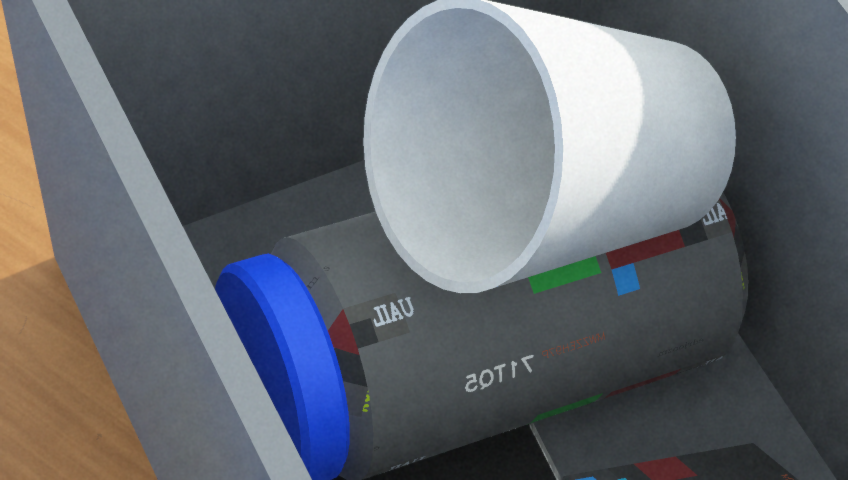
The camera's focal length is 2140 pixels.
How far is the spot at pixel [370, 64] from me, looking through this camera (m)?

About 0.699 m

Please tell me the depth of the cup located at [497, 144] as seen from the camera. Answer in m.

About 0.615 m

How far is the jar located at [469, 359] from where the picture was taken (m)?

About 0.607 m

In the actual world, the cup located at [497, 144] is how far from the spot at pixel [115, 295] (m)?

About 0.117 m

Along the viewing direction, how far away is the spot at pixel [354, 228] (m)?

About 0.621 m

